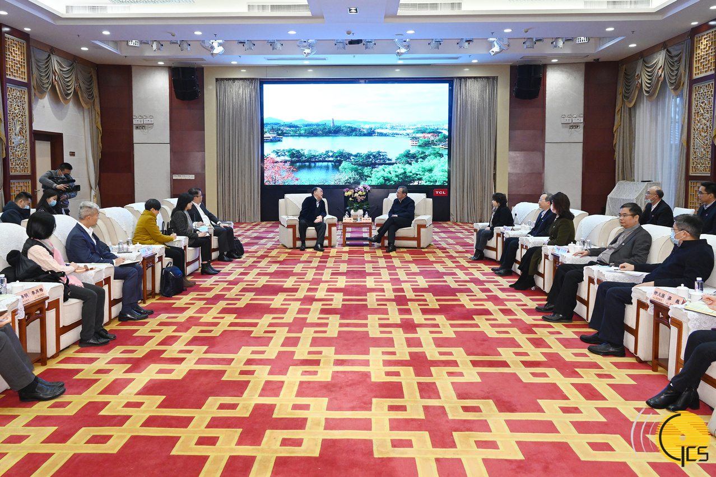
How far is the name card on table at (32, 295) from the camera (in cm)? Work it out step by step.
Edge pixels: (21, 300), (46, 291)
Physical size ≈ 19.0 cm
Size in pixels = √((46 − 21)² + (300 − 291)²) = 27 px
Focal length ≈ 560 px
Depth = focal length × physical size ÷ size in pixels = 560 × 19.0 ÷ 27 = 394.1 cm
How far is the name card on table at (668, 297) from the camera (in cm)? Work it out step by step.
Edge pixels: (653, 291), (684, 303)
Physical size ≈ 23.0 cm
Size in pixels = √((684 − 653)² + (303 − 291)²) = 33 px
Depth = focal length × physical size ÷ size in pixels = 560 × 23.0 ÷ 33 = 390.3 cm
